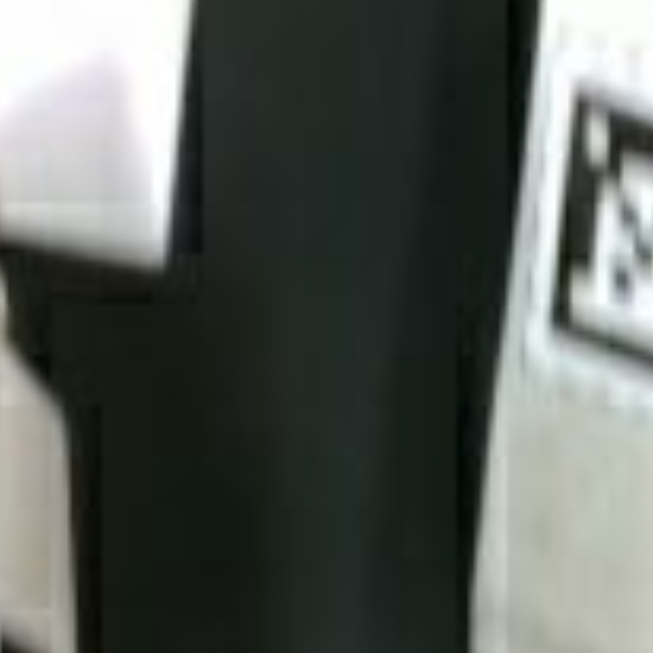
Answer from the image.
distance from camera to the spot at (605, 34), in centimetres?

13.1

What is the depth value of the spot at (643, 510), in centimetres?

11.9

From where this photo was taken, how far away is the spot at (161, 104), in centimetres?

17.0

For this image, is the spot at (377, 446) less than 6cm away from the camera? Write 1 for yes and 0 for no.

0

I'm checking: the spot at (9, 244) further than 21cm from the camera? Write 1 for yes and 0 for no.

0

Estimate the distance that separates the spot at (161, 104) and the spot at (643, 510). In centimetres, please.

8.9

